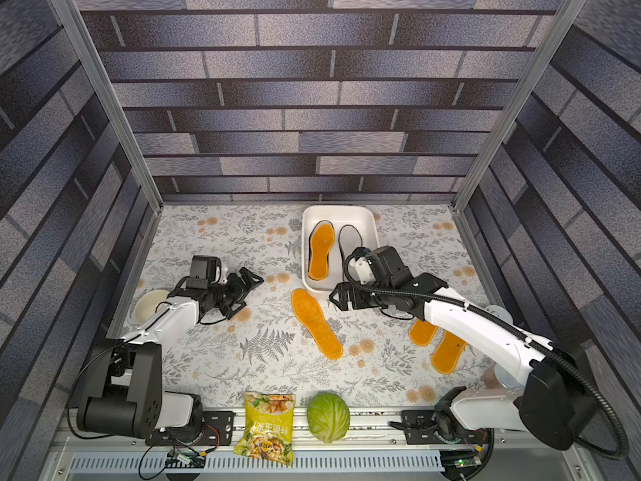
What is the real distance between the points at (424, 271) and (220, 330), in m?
0.67
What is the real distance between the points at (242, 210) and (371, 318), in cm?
61.2
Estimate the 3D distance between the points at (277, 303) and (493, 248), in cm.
75.8
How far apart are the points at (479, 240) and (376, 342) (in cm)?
59.4
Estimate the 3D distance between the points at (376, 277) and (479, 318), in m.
0.21
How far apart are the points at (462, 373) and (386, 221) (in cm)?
54.9
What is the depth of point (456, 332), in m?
0.54
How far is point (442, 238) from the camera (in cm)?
113.8
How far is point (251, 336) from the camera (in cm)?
90.5
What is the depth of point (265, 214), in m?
1.20
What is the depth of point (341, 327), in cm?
92.2
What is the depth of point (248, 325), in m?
0.93
